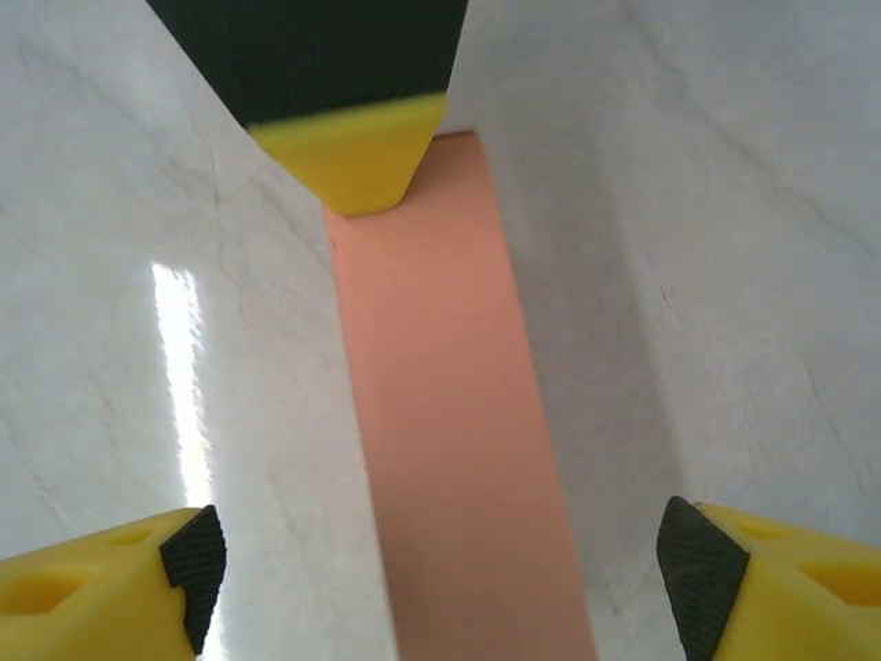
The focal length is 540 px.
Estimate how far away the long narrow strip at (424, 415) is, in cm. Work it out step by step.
True size ≈ 4.2 cm
Edges: (361, 427), (539, 394)
Apparent size = sqrt((539 - 361)^2 + (427 - 394)^2) = 181 px
Distance from the camera = focal length * true size / apparent size = 540 * 4.2 / 181 = 12.5 cm
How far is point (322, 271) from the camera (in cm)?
23.2
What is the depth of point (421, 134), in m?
0.101
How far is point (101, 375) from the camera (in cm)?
22.7
